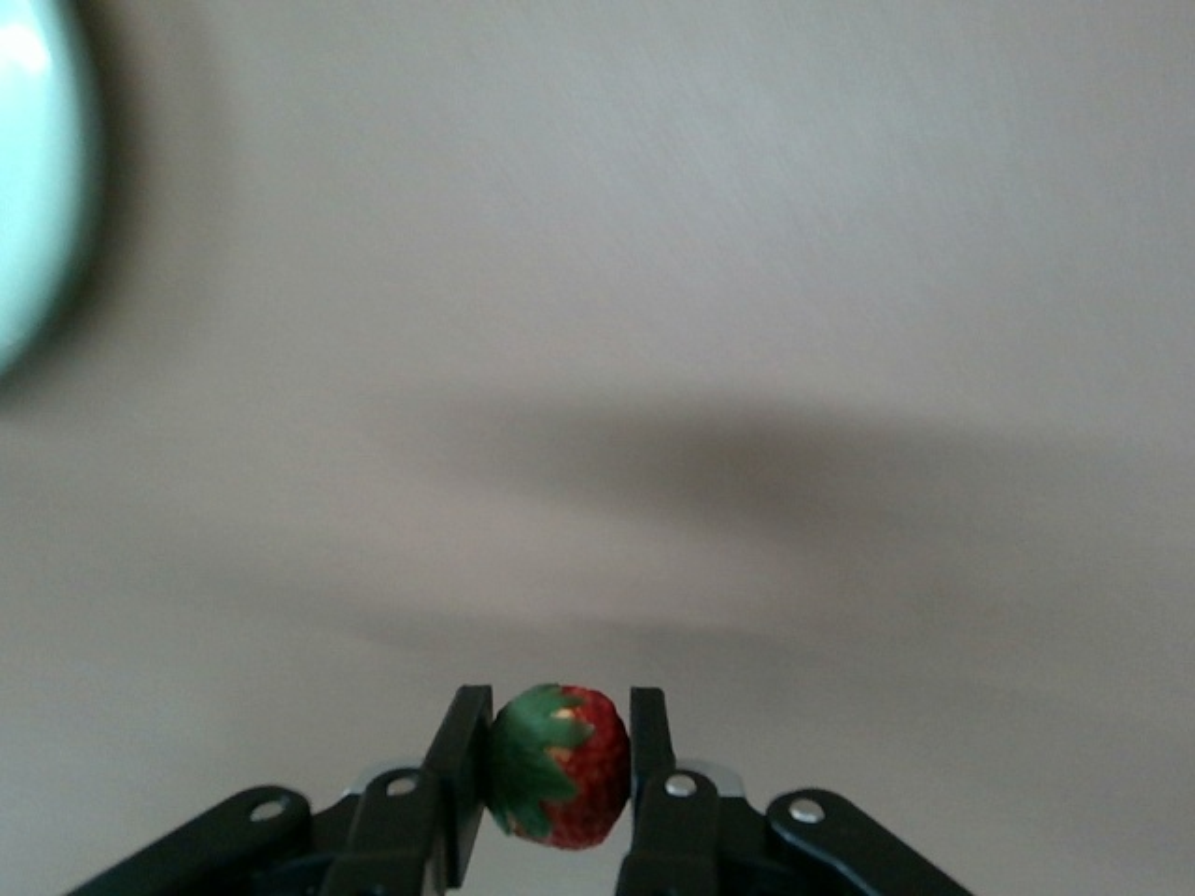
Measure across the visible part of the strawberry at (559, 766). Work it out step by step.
Actual size ≈ 2.9 cm
Endpoints: (559, 686), (559, 846)
Apparent size = 846 - 686 = 160 px
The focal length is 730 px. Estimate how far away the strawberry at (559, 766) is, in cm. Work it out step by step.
Depth = focal length · actual size / apparent size = 730 · 2.9 / 160 = 13.2 cm
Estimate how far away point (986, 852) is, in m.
0.229
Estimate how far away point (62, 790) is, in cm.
29.6
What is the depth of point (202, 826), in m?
0.105
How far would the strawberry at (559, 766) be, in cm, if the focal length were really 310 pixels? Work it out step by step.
Depth = focal length · actual size / apparent size = 310 · 2.9 / 160 = 5.6 cm
